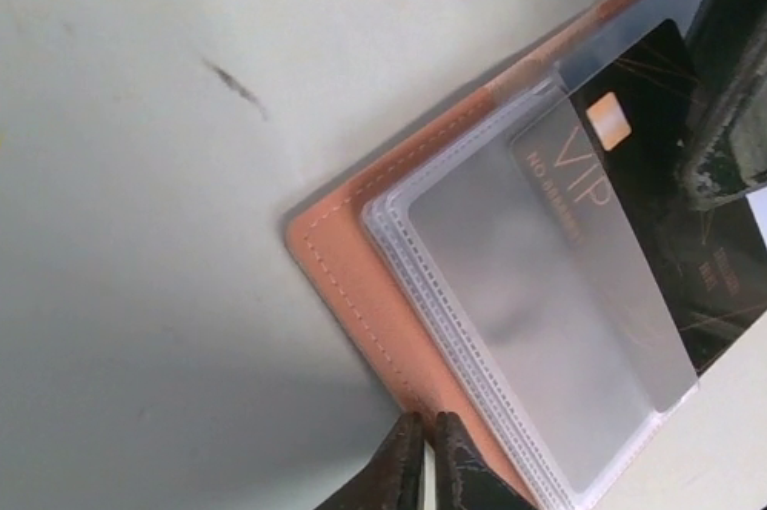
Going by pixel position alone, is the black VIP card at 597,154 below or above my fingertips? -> above
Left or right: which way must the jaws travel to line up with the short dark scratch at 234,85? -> left
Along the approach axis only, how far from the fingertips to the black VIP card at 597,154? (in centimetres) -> 5.2
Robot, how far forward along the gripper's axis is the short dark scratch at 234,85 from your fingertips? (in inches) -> 1.4
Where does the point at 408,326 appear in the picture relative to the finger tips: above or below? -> above
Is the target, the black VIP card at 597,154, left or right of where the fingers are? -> right
